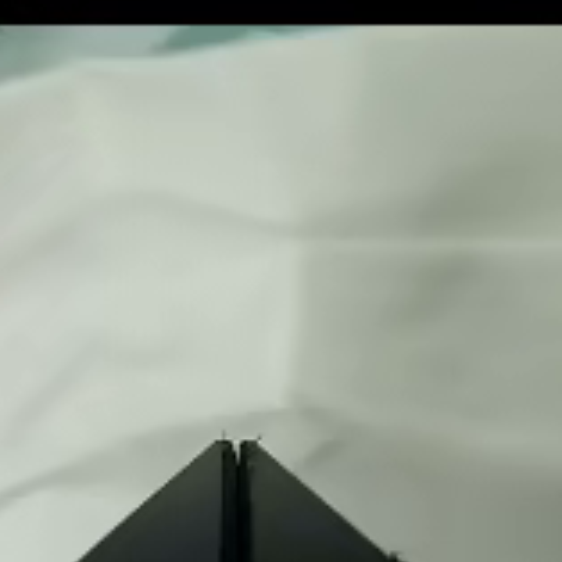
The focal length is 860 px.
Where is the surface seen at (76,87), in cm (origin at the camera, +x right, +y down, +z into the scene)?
(-5.4, -5.2, 23.1)

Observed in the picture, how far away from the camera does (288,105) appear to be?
285 mm

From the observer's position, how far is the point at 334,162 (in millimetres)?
306

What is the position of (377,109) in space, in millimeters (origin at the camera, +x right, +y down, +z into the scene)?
(34, -61, 312)

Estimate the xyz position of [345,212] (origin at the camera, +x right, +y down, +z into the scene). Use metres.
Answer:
(0.023, -0.024, 0.315)

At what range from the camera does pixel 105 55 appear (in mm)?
235

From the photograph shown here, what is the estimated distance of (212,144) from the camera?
26.7 centimetres

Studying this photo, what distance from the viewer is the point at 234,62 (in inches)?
10.46

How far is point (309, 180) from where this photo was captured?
0.299 meters

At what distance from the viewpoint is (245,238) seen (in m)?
0.284

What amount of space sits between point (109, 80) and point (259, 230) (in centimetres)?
7.5

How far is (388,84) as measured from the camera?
1.022ft

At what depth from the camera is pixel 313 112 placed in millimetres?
294
